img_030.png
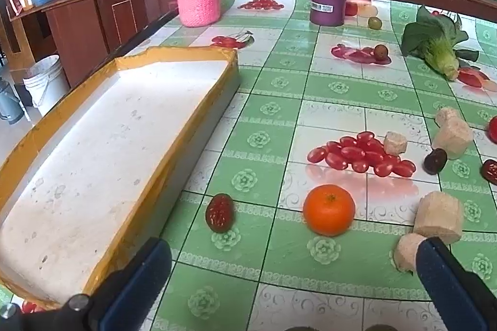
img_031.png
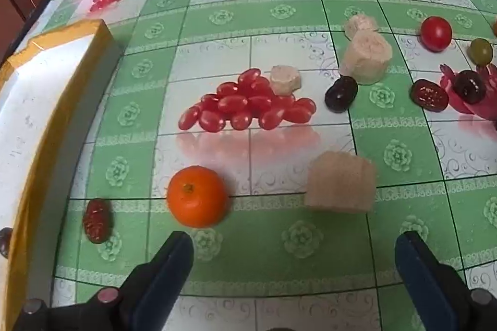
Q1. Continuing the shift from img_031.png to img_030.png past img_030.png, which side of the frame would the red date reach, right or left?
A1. right

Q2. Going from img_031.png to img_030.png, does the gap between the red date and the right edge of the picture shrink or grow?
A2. shrink

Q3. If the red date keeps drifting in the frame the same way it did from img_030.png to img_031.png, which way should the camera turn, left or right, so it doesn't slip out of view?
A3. left

